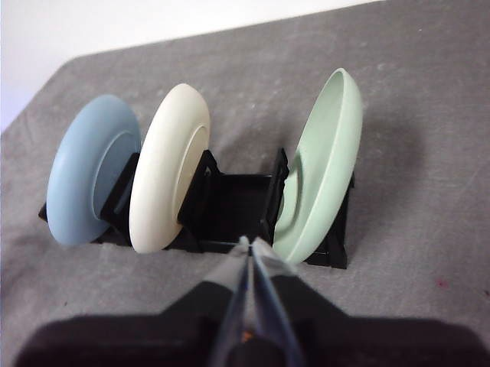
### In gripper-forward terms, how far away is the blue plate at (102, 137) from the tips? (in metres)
0.277

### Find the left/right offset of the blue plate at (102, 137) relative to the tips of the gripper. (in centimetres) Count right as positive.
-16.6

